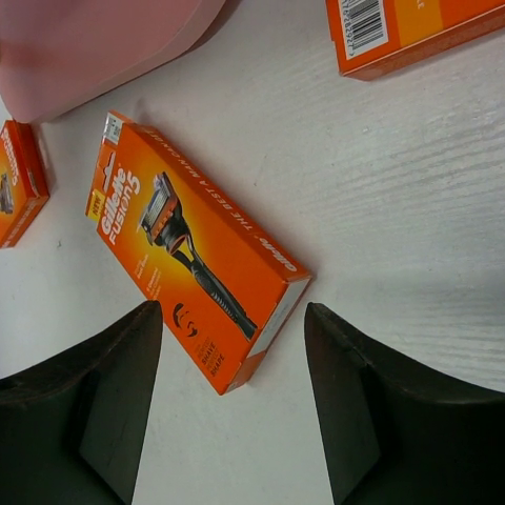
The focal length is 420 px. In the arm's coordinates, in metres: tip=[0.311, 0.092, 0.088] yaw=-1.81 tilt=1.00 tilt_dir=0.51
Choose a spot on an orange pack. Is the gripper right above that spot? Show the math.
Orange pack: pixel (227, 286)
Going straight down, the gripper lands at: (352, 265)
Gap right in the image ≈ -0.064 m
Gap up in the image ≈ -0.021 m
Image right, in the arm's axes = (cos(yaw), sin(yaw)) = (cos(-1.81), sin(-1.81)) = (-0.237, -0.972)
Image up, in the arm's axes = (-sin(yaw), cos(yaw)) = (0.972, -0.237)
Move = gap right × image right + gap up × image up = -0.064 × (-0.237, -0.972) + (-0.021) × (0.972, -0.237) = (-0.005, 0.067) m
Goal = tip + move = (0.311, 0.092) + (-0.005, 0.067) = (0.306, 0.159) m
Length of the move = √((-0.005)² + 0.067²) = 0.067 m
Lined up (within 0.02 m)? 0.067 ≥ 0.02, so no
